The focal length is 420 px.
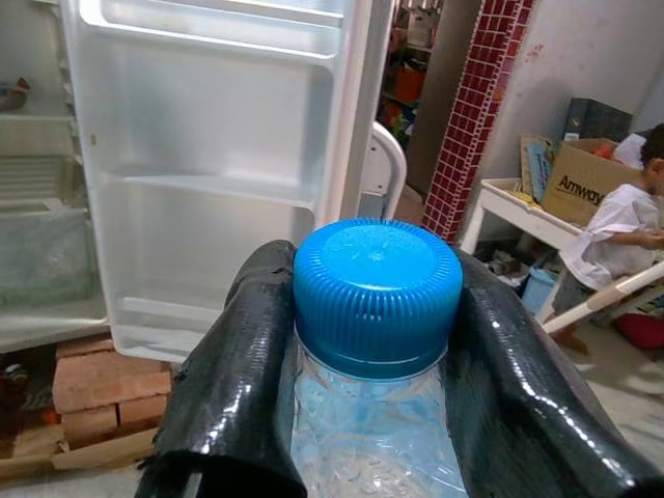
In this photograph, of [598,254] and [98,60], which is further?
[598,254]

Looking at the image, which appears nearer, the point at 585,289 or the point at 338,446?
the point at 338,446

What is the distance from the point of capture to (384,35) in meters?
0.567

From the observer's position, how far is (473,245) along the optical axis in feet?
5.601

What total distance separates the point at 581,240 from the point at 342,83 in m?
1.027

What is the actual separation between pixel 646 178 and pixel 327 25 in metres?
1.176

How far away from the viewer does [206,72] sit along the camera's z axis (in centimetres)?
57.0

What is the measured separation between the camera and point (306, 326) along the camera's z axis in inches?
2.85

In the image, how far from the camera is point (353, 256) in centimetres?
7.5

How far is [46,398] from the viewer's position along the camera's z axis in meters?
0.971

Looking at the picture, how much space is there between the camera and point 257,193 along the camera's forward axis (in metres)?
0.619

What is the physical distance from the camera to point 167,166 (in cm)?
64.9

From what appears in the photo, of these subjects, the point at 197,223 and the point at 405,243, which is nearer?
the point at 405,243

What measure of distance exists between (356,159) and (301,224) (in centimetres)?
13.7

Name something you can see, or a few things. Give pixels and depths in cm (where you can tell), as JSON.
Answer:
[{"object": "blue cap", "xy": [376, 292], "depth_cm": 6.6}, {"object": "clear water bottle", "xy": [376, 416]}]

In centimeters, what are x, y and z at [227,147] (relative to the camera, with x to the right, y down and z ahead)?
(-16.0, -15.1, 64.6)

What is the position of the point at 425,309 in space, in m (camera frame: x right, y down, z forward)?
(0.015, 0.010, 0.067)

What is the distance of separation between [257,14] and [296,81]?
0.316 ft
